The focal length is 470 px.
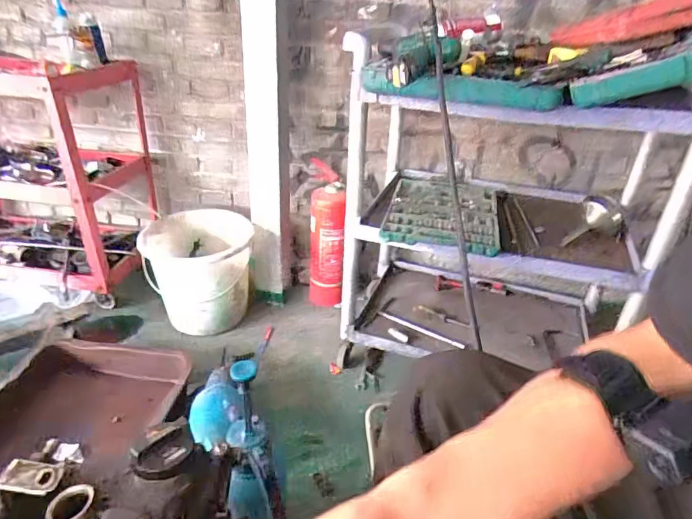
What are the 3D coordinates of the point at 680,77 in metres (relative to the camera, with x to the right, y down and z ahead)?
(0.547, -0.298, 0.786)

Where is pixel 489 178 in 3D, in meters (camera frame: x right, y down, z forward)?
(0.462, -0.260, 1.534)

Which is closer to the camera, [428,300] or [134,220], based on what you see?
[428,300]

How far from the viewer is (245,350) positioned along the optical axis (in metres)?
1.421

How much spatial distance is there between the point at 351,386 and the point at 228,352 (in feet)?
1.209

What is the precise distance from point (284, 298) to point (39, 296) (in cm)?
79.7

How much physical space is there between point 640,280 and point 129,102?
1.586m

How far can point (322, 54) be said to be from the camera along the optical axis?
148.1 centimetres

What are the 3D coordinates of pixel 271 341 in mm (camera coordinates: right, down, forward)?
(-235, 257, 1484)

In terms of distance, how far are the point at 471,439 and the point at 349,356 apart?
110.6cm

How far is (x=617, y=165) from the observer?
1.487 m

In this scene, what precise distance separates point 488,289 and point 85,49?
1.384m

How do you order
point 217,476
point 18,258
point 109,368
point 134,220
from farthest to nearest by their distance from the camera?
point 134,220
point 18,258
point 109,368
point 217,476

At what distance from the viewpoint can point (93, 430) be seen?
1141mm

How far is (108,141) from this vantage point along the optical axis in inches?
64.46

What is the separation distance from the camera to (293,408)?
47.23 inches

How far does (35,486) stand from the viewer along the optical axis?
13.76 inches

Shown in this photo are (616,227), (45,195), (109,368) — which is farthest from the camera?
(45,195)

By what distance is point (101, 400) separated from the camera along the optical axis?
3.827ft

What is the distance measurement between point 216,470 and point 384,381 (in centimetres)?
92.9

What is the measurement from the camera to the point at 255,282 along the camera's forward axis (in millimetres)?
1652

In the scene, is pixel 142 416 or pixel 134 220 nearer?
pixel 142 416

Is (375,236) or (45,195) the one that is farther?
(45,195)
